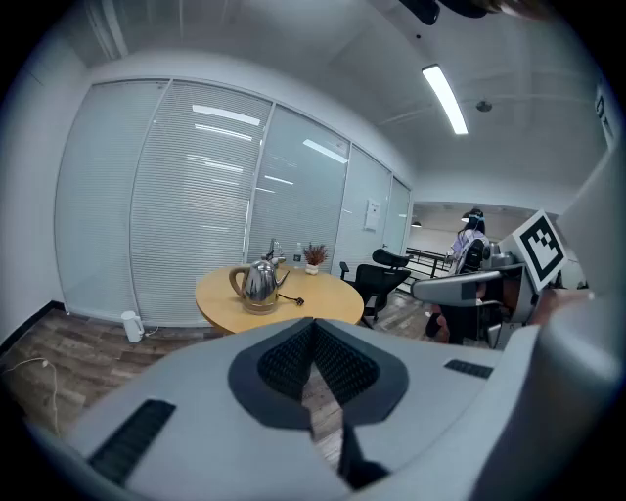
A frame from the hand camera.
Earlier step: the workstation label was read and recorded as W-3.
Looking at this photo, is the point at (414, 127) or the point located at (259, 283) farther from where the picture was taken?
Comparing how far the point at (414, 127) and the point located at (259, 283) are from the camera, the farther is the point at (414, 127).
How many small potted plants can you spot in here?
There is one small potted plant.
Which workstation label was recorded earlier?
The recorded workstation label was W-3.
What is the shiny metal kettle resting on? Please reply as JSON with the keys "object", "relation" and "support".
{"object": "metal kettle", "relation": "on", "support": "round wooden table"}
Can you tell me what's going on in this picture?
A gripper points toward a round wooden table holding a shiny metal kettle and a small potted plant, in an office with frosted glass partitions and a person in the background.
